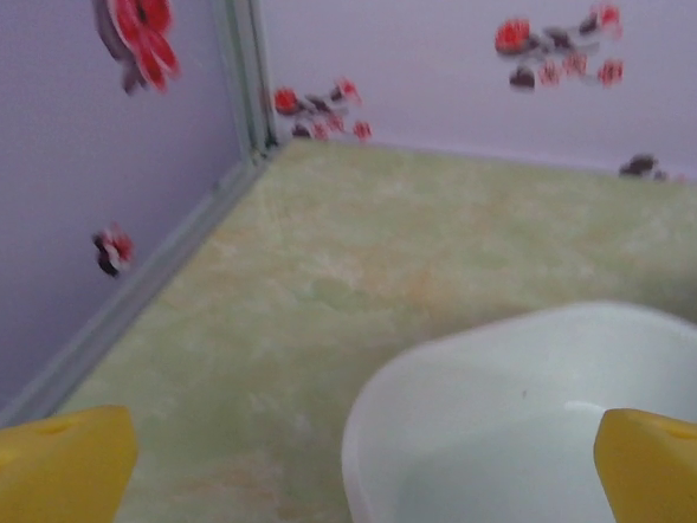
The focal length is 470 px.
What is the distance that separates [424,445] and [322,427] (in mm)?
56

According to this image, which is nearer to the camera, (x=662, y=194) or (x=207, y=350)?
(x=207, y=350)

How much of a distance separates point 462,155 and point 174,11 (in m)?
0.303

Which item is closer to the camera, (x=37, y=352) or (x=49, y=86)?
(x=49, y=86)

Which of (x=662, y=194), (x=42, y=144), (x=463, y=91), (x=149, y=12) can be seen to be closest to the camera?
(x=42, y=144)

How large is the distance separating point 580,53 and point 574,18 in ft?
0.101

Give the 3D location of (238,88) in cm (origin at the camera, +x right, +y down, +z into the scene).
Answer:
(-11.6, -18.4, 49.2)

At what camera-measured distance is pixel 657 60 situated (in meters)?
0.390

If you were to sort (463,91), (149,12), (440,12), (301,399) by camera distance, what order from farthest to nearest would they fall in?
(463,91)
(440,12)
(149,12)
(301,399)

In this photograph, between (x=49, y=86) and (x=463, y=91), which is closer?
(x=49, y=86)

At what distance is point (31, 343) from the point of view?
0.320 m

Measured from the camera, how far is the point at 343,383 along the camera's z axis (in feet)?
0.852

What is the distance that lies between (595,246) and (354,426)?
0.262 metres

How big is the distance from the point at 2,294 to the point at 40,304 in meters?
0.029

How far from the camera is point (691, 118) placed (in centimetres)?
40.9

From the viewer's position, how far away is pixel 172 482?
0.222 meters

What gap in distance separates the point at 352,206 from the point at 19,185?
0.764 feet

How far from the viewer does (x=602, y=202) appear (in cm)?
38.7

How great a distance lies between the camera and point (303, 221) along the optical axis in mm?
380

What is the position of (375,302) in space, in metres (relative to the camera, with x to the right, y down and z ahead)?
(0.018, 0.027, 0.308)

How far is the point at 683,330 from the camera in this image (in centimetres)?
19.3

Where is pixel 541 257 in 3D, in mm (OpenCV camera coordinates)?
(141, -3, 336)

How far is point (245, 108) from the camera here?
50.7cm
